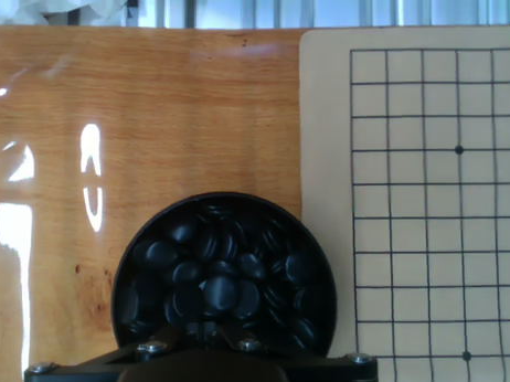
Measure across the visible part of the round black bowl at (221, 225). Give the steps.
Actual size ≈ 12.5 cm
Edges: (120, 266), (332, 276)
Size in pixels = √((332 − 120)² + (276 − 266)²) = 212 px
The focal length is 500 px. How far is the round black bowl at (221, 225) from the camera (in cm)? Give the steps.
Distance = focal length × actual size / size in pixels = 500 × 12.5 / 212 = 29.5 cm
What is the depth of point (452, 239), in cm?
33.2
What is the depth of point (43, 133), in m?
0.33
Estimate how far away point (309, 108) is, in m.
0.34
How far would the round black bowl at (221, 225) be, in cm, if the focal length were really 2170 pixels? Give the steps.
Distance = focal length × actual size / size in pixels = 2170 × 12.5 / 212 = 127.9 cm
